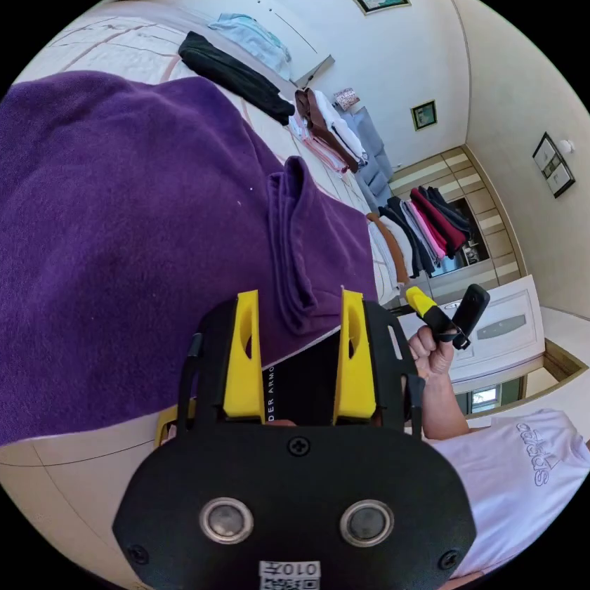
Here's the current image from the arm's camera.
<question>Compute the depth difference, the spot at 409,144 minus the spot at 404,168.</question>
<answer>about -0.90m</answer>
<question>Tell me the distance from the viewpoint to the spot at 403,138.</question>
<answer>about 2.84m</answer>
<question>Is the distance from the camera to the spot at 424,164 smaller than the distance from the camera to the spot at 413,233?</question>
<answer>no</answer>
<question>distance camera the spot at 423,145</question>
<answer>about 3.03m</answer>
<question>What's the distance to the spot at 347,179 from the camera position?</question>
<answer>about 1.03m</answer>
